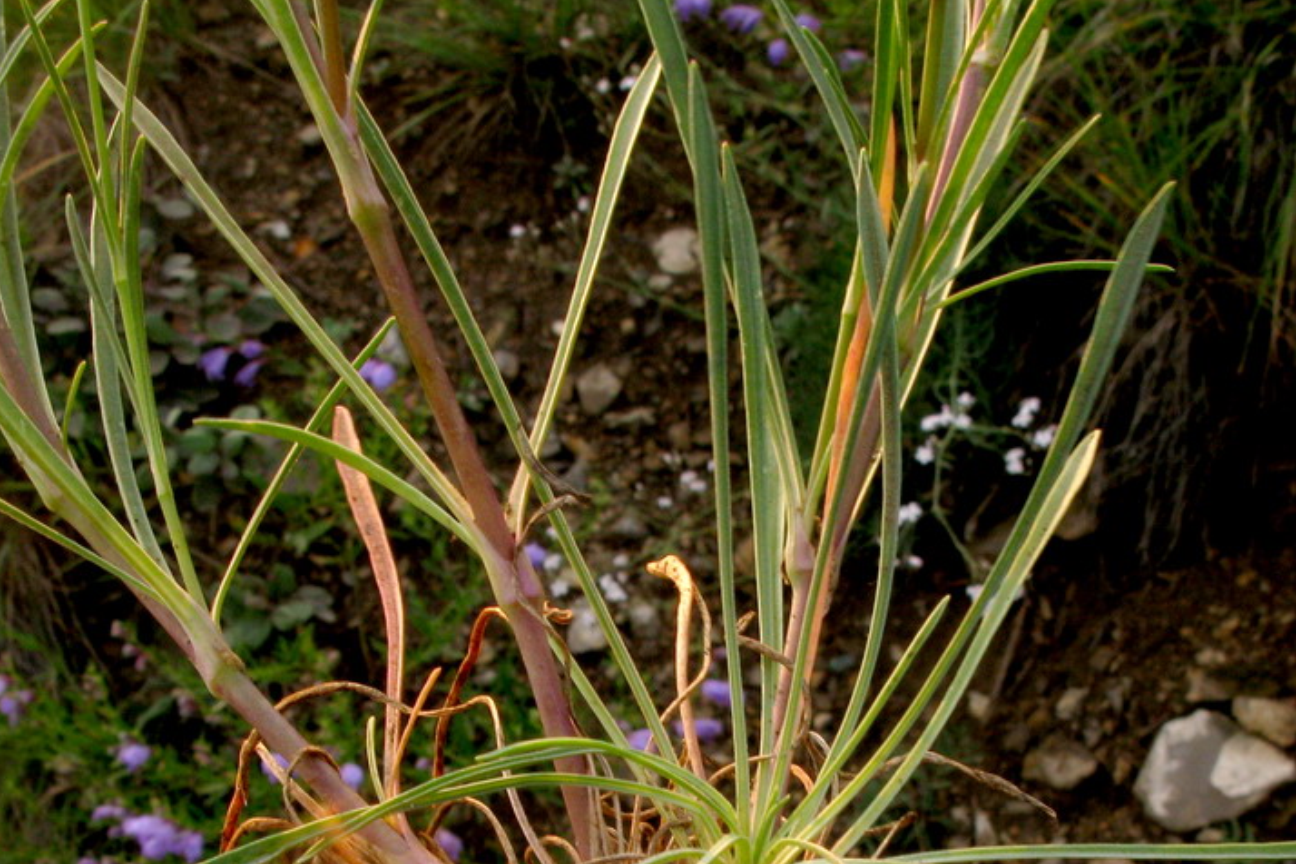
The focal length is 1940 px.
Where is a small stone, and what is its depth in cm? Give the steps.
Location: (1207, 772)
Edge pixels: (1133, 786), (1289, 757)
Size in pixels = sqrt((1289 - 1133)**2 + (786 - 757)**2) = 159 px
Real size ~ 4.0 cm
Depth = focal length * real size / size in pixels = 1940 * 4.0 / 159 = 48.8 cm
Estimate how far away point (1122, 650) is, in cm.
51.1
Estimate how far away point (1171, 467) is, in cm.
50.7
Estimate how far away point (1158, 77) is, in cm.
50.6
